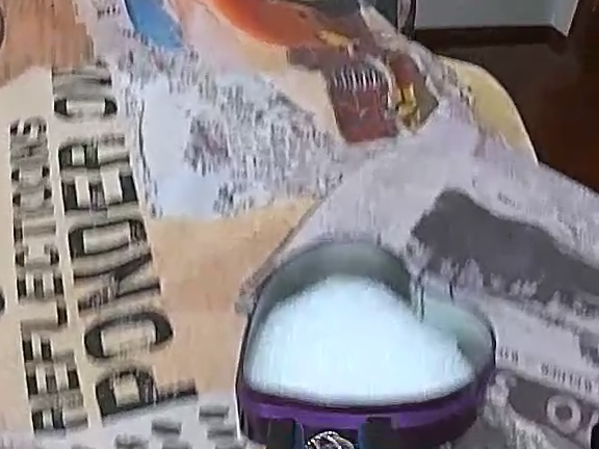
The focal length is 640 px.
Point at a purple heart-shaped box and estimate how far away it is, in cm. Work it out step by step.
Location: (427, 422)
Edge pixels: (244, 334), (494, 357)
Apparent span = √((494 − 244)² + (357 − 334)²) = 251 px
Physical span ≈ 9.6 cm
Distance from the camera = focal length × physical span / apparent span = 640 × 9.6 / 251 = 24.5 cm
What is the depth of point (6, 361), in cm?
24.9
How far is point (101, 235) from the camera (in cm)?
31.3
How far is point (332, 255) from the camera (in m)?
0.288
